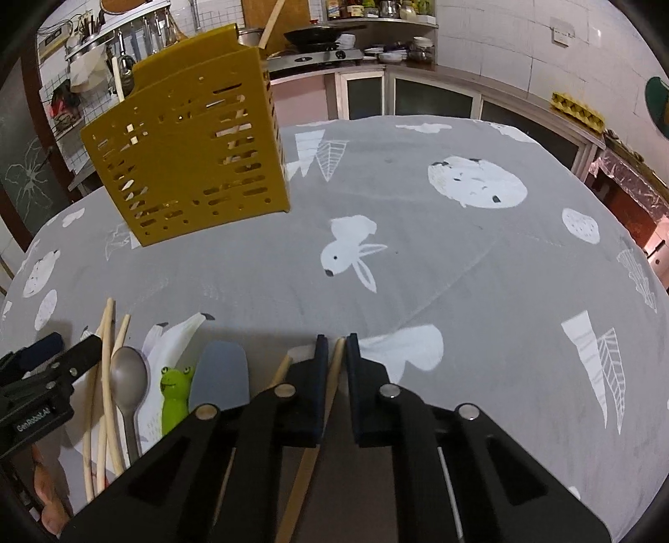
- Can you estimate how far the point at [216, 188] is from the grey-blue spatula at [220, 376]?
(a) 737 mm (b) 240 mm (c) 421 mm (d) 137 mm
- (d) 137 mm
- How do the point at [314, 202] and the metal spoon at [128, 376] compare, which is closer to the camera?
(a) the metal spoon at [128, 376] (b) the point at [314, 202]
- (a) the metal spoon at [128, 376]
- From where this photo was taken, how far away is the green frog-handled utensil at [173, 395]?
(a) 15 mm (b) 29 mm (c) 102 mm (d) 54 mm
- (c) 102 mm
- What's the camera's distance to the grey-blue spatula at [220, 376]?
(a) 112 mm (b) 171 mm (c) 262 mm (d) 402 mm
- (a) 112 mm
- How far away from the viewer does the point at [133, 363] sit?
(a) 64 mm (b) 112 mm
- (b) 112 mm
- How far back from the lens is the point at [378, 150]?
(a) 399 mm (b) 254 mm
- (b) 254 mm
